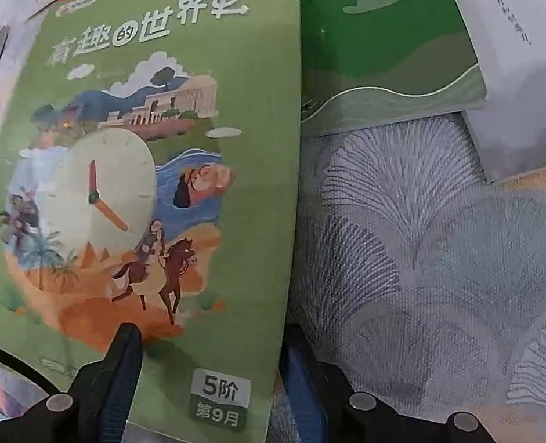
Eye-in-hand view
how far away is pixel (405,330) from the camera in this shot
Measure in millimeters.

I'd estimate 100 mm.

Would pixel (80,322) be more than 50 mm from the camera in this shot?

yes

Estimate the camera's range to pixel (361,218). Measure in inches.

Around 4.4 in.

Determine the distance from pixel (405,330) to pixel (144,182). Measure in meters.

Around 0.105 m, point to point.

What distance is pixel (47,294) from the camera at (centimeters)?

I'd estimate 13.1 cm.

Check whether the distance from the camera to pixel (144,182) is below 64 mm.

no

